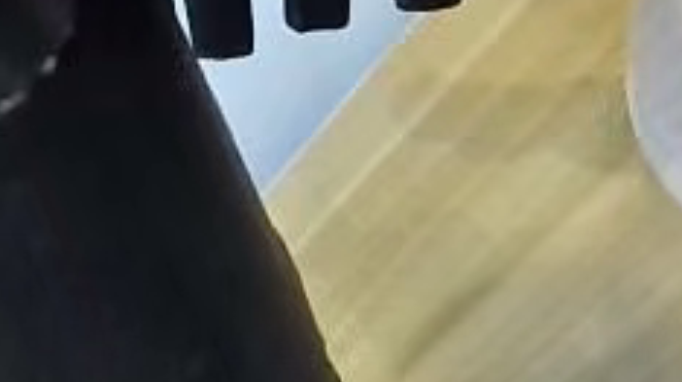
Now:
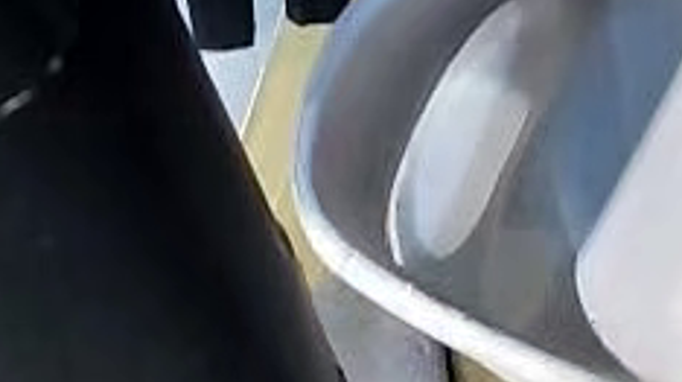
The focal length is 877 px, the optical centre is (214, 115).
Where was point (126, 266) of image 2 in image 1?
on the gripper
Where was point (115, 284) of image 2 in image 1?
on the gripper
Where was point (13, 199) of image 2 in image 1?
on the gripper
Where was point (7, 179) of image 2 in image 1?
on the gripper
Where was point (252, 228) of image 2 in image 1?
on the gripper
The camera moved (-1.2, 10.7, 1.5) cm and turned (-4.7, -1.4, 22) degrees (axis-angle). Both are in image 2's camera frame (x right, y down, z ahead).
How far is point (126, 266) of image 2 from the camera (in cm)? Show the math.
Same point in image 1: it moves with the camera, so can't triangulate
Depth ≈ 6.5 cm
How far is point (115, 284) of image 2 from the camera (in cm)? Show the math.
Same point in image 1: it moves with the camera, so can't triangulate
Depth ≈ 6.5 cm
